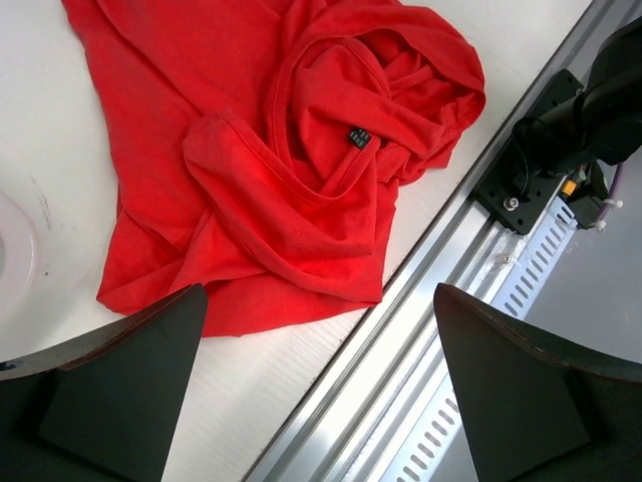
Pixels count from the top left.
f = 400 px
Operator: If you measured from the camera, would the surface at (x=301, y=46) or the surface at (x=464, y=325) be closer? Use a full sentence.
Robot: Between the surface at (x=301, y=46) and the surface at (x=464, y=325), the one closer to the camera is the surface at (x=464, y=325).
Operator: Taking the surface at (x=577, y=363) as the reference, how far behind it is the surface at (x=233, y=72) in depth in cm? Use a full sentence.
Robot: The difference in camera distance, the surface at (x=233, y=72) minus the surface at (x=577, y=363), is 23.3 cm.
Operator: Taking 70 cm as the threshold, is the surface at (x=332, y=207) beyond it from the camera?
Robot: No.
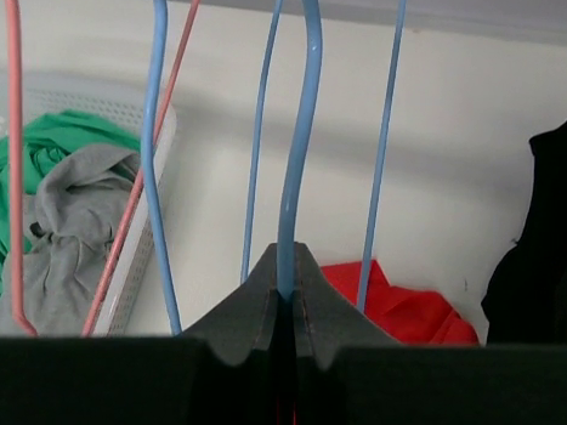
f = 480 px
Operator: Taking 28 cm as the threshold, is the surface at (x=443, y=153) beyond it from the camera?
Robot: Yes.
